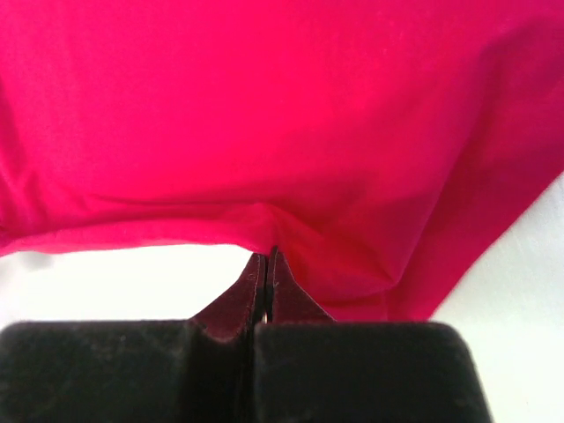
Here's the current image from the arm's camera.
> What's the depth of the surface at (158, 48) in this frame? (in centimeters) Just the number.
20.9
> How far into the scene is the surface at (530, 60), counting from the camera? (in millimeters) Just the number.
125
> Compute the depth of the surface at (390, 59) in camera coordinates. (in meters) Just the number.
0.149
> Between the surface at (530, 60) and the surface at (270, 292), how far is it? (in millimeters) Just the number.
126
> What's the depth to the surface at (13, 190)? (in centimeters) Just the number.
34.0
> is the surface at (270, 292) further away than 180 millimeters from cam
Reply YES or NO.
NO.
